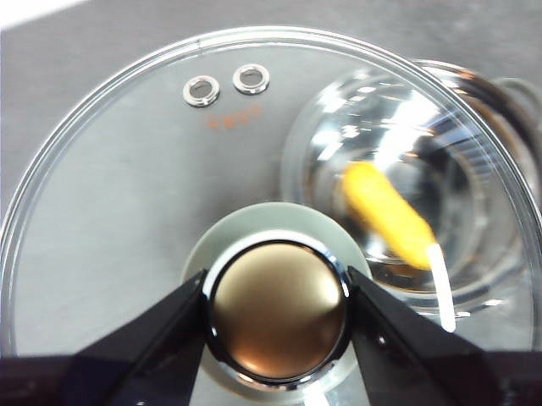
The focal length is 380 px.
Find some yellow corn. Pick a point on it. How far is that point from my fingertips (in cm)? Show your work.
Where the fingertips would meet: pixel (280, 295), depth ≈ 12.3 cm
Yellow corn: pixel (371, 196), depth ≈ 38.1 cm
Forward = object depth - fingertip depth = 38.1 - 12.3 = 25.8 cm
Right of the fingertips ≈ 9.2 cm
Down from the fingertips ≈ -3.6 cm
Distance = √(forward² + right² + down²) = √(25.8² + 9.2² + (-3.6)²) = 27.6 cm
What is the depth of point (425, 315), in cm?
32.0
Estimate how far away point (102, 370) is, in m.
0.066
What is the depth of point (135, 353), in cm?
7.9
